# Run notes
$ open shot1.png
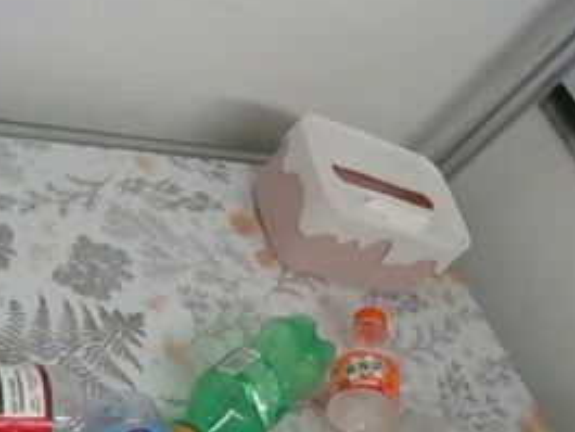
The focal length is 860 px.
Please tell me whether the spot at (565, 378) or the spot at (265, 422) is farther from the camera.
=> The spot at (565, 378)
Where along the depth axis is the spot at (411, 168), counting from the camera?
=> 86.3 centimetres
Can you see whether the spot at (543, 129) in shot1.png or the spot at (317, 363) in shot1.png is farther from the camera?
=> The spot at (543, 129) in shot1.png
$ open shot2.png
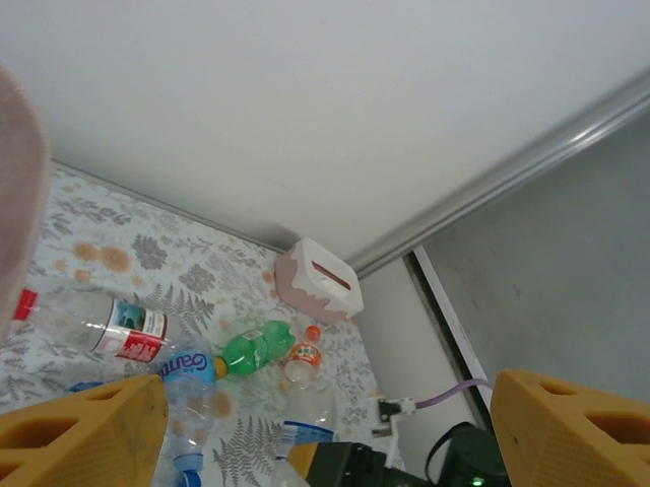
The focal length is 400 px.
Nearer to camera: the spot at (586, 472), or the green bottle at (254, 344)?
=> The spot at (586, 472)
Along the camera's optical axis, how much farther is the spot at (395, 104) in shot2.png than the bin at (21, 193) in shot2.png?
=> 51.2 centimetres
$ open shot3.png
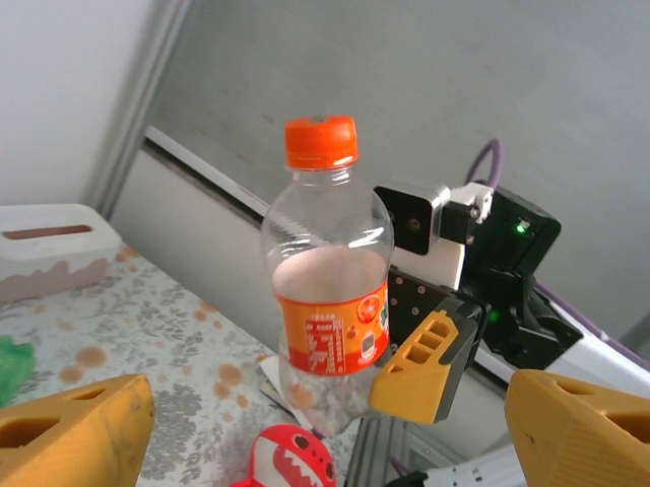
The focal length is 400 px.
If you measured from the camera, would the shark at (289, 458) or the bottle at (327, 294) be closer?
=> The bottle
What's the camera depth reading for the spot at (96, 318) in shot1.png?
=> 60.6 centimetres
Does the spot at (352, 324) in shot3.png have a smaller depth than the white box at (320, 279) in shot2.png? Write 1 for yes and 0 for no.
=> 1
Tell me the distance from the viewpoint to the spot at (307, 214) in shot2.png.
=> 91.2 centimetres
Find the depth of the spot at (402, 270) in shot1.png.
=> 81.9 centimetres
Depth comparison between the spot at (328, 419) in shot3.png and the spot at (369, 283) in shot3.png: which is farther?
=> The spot at (328, 419) in shot3.png
